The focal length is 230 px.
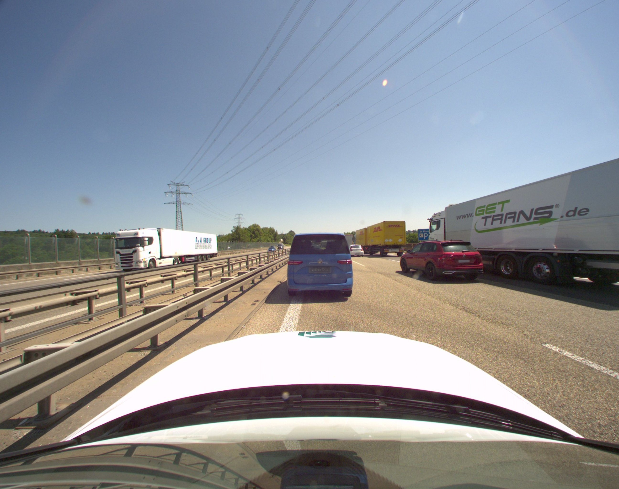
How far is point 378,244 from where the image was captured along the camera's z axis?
29.3 metres

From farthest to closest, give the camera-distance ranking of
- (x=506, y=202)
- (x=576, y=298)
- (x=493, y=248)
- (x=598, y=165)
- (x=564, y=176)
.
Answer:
1. (x=493, y=248)
2. (x=506, y=202)
3. (x=564, y=176)
4. (x=598, y=165)
5. (x=576, y=298)

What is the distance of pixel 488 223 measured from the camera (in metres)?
10.5

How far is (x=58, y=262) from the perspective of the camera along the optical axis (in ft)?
70.6

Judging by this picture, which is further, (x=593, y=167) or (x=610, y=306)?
(x=593, y=167)

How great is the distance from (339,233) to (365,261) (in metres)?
14.2

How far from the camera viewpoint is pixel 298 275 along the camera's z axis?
6.26 metres

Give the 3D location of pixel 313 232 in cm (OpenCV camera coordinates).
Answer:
(-2, -30, 692)

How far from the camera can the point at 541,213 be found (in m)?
8.07

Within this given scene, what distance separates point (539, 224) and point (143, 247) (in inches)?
1088

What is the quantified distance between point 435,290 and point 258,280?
6.44 meters

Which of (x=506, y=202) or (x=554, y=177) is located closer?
(x=554, y=177)

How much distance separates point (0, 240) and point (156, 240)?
9.87 m

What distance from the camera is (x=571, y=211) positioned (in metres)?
7.15

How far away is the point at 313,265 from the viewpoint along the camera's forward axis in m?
6.22

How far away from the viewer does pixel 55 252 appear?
848 inches

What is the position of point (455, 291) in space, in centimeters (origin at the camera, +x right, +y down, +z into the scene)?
(435, 147, 710)

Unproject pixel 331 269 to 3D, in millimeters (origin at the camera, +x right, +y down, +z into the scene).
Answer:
(482, 711, 6294)

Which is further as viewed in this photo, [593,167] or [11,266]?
[11,266]

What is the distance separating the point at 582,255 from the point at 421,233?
2945 centimetres

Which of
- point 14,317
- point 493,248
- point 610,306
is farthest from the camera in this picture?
point 493,248

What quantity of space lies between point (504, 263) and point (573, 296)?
3.77 m

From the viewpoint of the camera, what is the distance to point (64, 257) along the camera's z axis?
2208 centimetres
